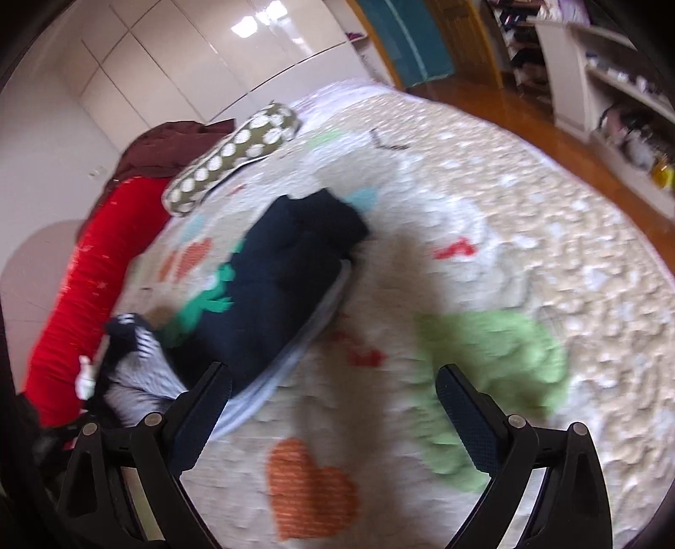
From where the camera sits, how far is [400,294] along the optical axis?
5.23 inches

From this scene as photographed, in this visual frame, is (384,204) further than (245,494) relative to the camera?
Yes

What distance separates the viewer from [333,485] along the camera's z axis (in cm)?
9.2

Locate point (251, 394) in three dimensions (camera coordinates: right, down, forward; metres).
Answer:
(-0.048, 0.061, 0.139)

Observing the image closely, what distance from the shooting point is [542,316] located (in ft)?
0.29

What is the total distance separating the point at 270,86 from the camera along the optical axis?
1.43 metres

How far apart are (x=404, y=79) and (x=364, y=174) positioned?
2921 mm

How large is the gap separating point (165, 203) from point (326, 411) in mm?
707

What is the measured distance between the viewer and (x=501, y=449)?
53 mm

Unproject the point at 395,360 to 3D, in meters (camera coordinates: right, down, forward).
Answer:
(0.029, 0.032, 0.114)

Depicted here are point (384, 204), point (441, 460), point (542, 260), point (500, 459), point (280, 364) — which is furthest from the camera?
point (384, 204)

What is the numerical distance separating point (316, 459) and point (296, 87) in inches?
82.06

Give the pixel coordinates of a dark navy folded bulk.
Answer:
(274, 287)

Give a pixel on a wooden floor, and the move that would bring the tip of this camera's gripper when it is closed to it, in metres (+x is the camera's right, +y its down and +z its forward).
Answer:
[527, 126], offset (1.113, -0.974, 0.808)

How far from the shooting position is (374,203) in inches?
7.36

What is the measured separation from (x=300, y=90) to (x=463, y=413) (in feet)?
6.82

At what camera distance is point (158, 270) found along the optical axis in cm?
43.9

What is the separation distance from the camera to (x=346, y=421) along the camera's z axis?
0.356 ft

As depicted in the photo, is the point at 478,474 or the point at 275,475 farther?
the point at 275,475
